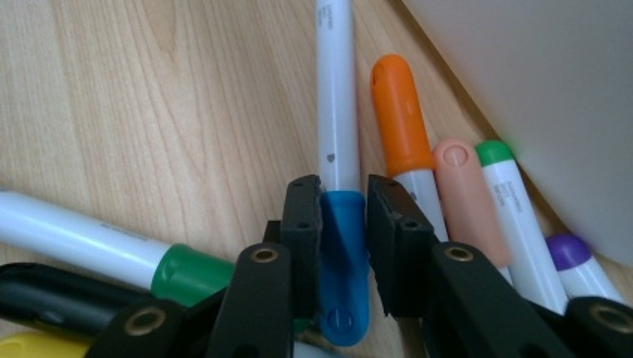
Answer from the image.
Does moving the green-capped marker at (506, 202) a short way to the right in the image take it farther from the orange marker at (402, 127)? Yes
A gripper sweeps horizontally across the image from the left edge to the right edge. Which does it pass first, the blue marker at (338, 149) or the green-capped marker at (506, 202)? The blue marker
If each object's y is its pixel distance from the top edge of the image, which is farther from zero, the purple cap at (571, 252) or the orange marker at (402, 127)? The purple cap
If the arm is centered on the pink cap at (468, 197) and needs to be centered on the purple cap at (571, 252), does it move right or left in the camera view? Right
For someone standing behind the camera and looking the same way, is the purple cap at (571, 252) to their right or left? Right
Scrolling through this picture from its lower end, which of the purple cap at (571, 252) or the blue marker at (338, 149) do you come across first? The purple cap
